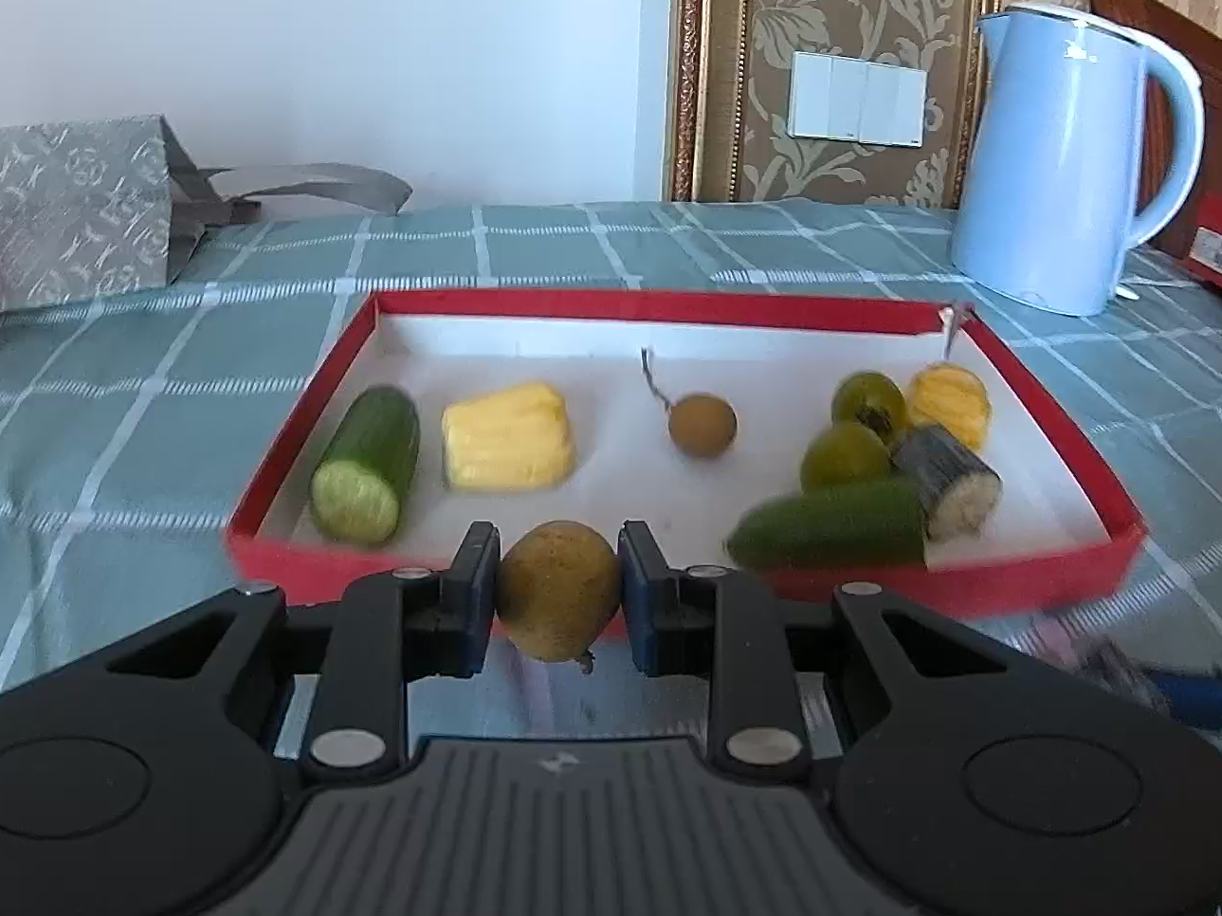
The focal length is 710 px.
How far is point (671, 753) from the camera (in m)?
0.060
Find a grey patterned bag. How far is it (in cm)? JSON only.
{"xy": [26, 204], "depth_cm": 37.6}
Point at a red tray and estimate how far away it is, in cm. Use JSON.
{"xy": [661, 305], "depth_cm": 35.0}
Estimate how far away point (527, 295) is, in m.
0.351
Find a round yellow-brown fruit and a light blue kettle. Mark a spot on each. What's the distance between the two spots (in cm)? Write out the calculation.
Round yellow-brown fruit: pixel (556, 588), depth ≈ 12.8 cm
Light blue kettle: pixel (1059, 166), depth ≈ 41.4 cm
Difference in the image plane ≈ 42.0 cm
Depth difference = 41.4 - 12.8 = 28.6 cm
Straight-line distance = √(difference in the image plane² + depth difference²) = √(42.0² + 28.6²) = 50.8 cm
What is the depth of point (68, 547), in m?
0.219
